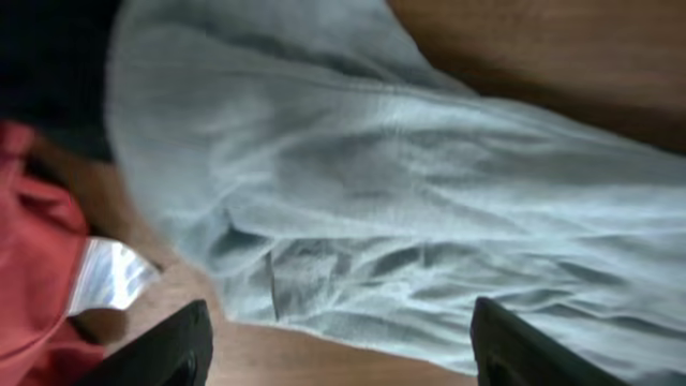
### Determine the axial distance between the fingertips and the black garment at (56, 31). Reply in plain English.
4.5 cm from the fingertips.

### How far are the tips of the gripper jaws from the cloth at (46, 333)? Reply in plain English.
That's about 13.4 cm.

### Checking alignment with the black garment at (56, 31): does the arm go left or right? Reply in plain English.
Left, as far as I can tell.

